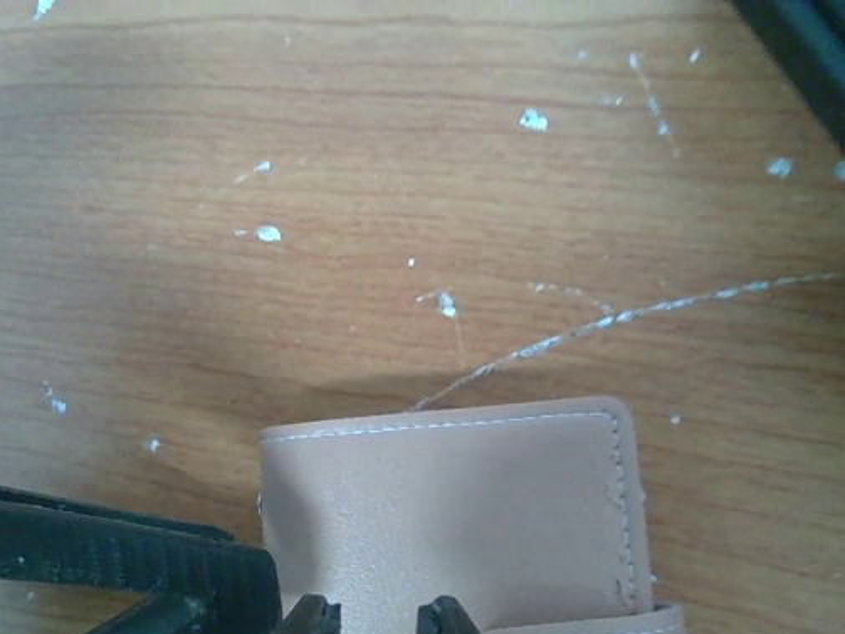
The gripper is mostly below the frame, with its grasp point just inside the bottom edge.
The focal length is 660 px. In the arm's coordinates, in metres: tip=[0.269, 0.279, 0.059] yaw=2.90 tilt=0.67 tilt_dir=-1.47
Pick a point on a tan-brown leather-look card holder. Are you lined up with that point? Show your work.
Tan-brown leather-look card holder: pixel (499, 508)
Spot straight below the gripper: (427, 595)
Gap right in the picture: about 0.013 m
Gap up in the picture: about 0.017 m
Picture right, in the arm's axes = (cos(yaw), sin(yaw)) = (cos(2.90), sin(2.90)) = (-0.971, 0.239)
Picture up, in the arm's axes = (-sin(yaw), cos(yaw)) = (-0.239, -0.971)
Move = gap right * picture right + gap up * picture up = 0.013 * (-0.971, 0.239) + 0.017 * (-0.239, -0.971) = (-0.017, -0.013) m
Goal = tip + move = (0.269, 0.279) + (-0.017, -0.013) = (0.252, 0.266) m
Length of the move = sqrt((-0.017)^2 + (-0.013)^2) = 0.021 m
Lined up (within 0.02 m)? 0.021 >= 0.02, so no
